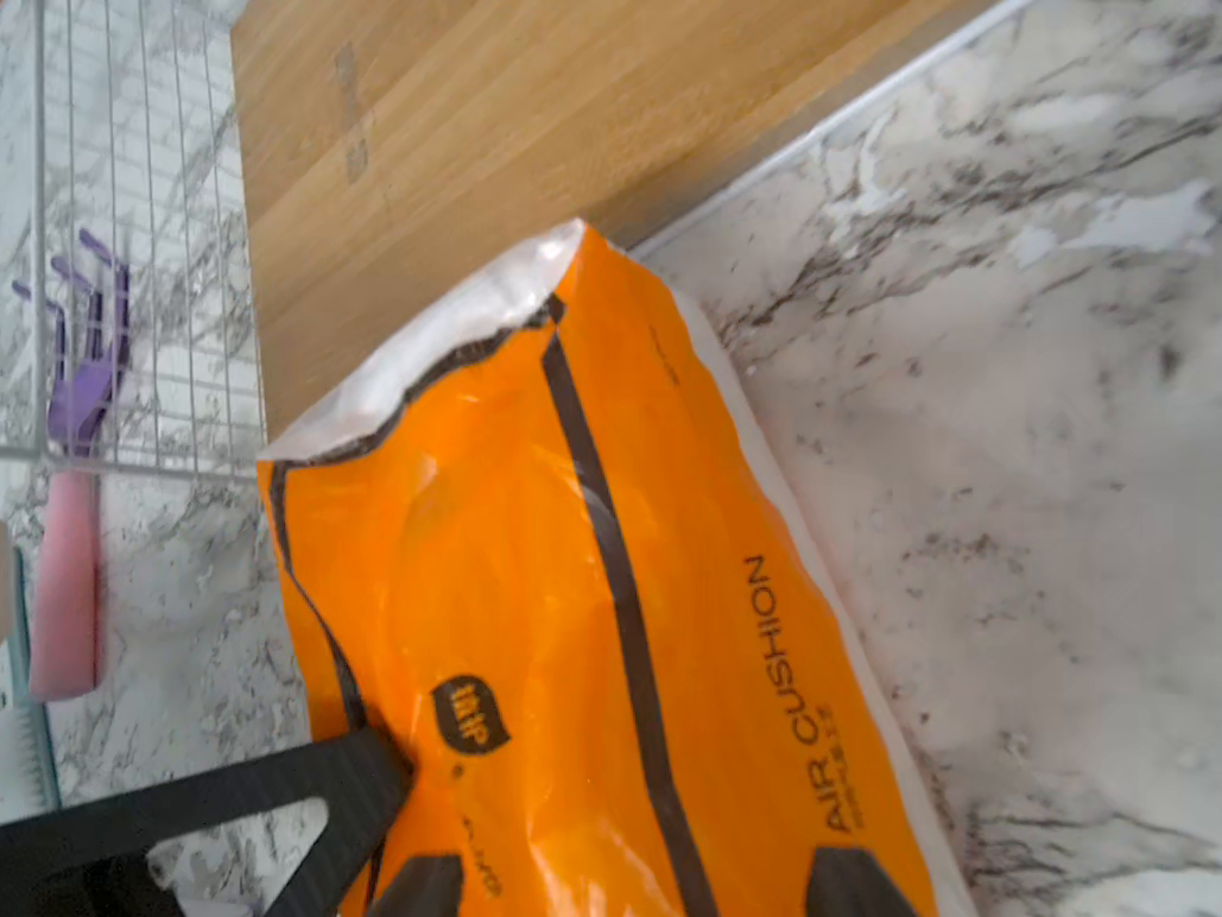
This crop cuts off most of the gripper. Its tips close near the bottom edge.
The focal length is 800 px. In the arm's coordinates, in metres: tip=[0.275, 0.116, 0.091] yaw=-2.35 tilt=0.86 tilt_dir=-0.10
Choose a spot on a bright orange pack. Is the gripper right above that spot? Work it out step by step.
Bright orange pack: pixel (563, 601)
Going straight down, the gripper lands at: (702, 863)
Offset right in the image ~ -0.022 m
Offset up in the image ~ 0.033 m
Image right, in the arm's axes = (cos(yaw), sin(yaw)) = (cos(-2.35), sin(-2.35)) = (-0.703, -0.711)
Image up, in the arm's axes = (-sin(yaw), cos(yaw)) = (0.711, -0.703)
Move = offset right * image right + offset up * image up = -0.022 * (-0.703, -0.711) + 0.033 * (0.711, -0.703) = (0.039, -0.008) m
Goal = tip + move = (0.275, 0.116) + (0.039, -0.008) = (0.314, 0.108) m
Length of the move = sqrt(0.039**2 + (-0.008)**2) = 0.040 m
Lined up (within 0.02 m)? 0.040 >= 0.02, so no
